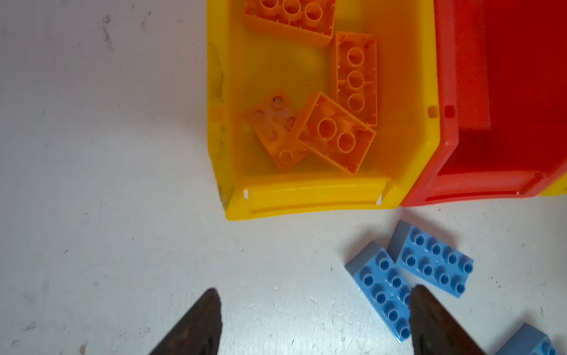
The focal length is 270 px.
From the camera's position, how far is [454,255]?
0.667 ft

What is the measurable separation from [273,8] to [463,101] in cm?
17.9

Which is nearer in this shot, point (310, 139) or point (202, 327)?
point (202, 327)

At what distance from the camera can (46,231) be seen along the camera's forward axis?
197mm

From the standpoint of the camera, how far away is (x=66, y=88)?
193 mm

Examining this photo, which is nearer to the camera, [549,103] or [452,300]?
[549,103]

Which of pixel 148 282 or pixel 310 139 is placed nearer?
pixel 310 139

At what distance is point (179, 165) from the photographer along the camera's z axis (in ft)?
0.662

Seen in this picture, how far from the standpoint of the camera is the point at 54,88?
0.631ft

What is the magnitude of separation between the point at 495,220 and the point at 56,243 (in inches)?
13.56

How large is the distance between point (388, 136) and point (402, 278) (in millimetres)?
103

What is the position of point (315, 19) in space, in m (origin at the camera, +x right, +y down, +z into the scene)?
(0.025, -0.112, 0.191)

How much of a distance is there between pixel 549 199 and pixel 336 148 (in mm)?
234

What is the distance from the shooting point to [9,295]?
197 mm

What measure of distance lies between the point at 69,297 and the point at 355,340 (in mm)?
207

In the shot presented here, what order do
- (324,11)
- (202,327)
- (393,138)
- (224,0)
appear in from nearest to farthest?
1. (202,327)
2. (224,0)
3. (393,138)
4. (324,11)

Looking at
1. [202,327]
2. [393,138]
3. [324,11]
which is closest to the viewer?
[202,327]

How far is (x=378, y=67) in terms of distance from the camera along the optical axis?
0.612 feet

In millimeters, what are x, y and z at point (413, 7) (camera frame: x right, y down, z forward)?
(75, -92, 140)

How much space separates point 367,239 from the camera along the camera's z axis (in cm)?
21.8

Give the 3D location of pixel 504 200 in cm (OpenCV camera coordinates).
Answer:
(20.4, 2.0, 22.9)

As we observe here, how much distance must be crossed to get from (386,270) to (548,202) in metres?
0.187

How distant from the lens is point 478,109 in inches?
8.68
